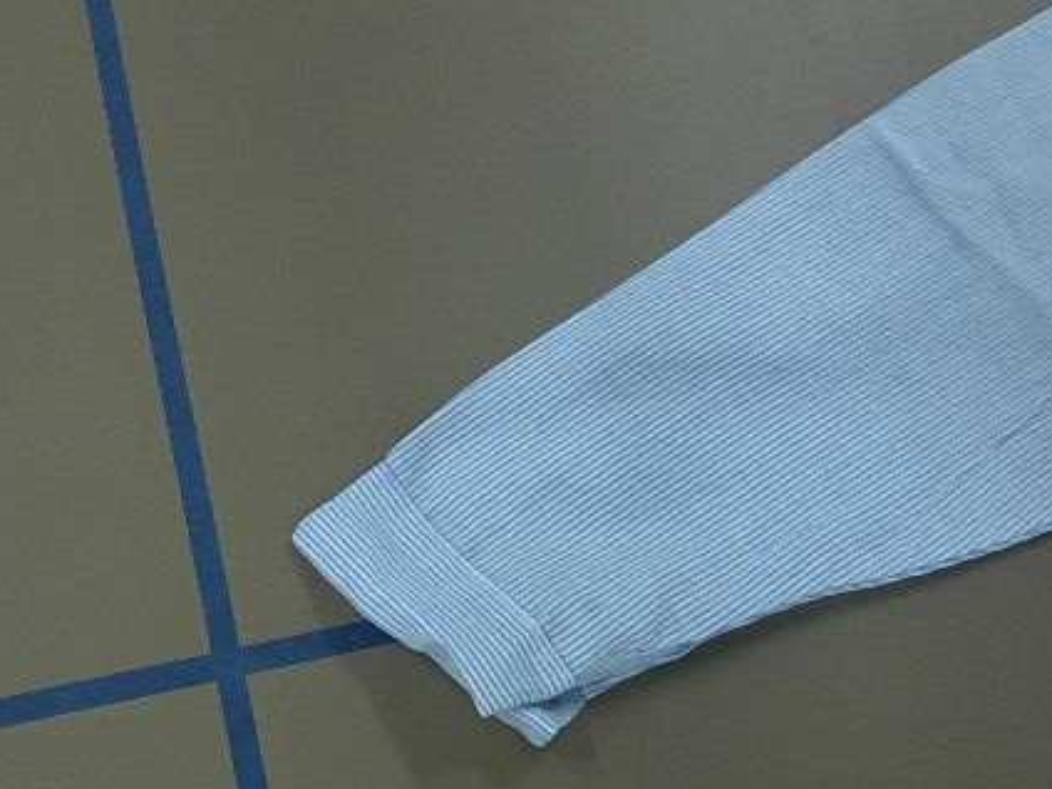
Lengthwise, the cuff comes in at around 111 mm.
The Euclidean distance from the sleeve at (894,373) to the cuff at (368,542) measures 212 mm.
